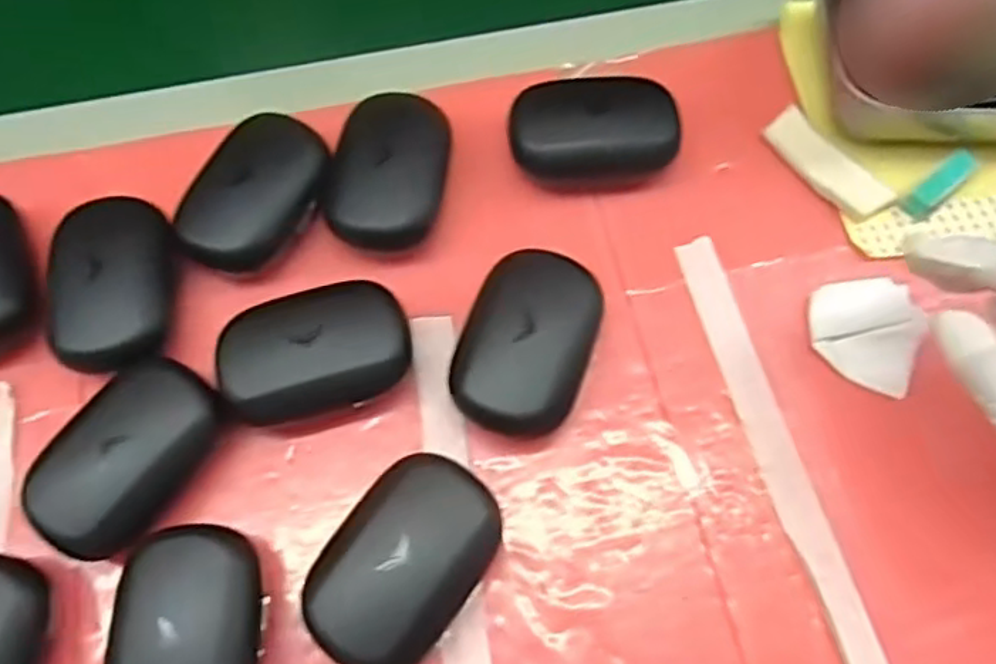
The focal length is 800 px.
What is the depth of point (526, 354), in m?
0.348
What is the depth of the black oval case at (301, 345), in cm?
36.8
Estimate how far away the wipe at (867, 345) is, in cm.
37.6
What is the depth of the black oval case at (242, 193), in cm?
39.2
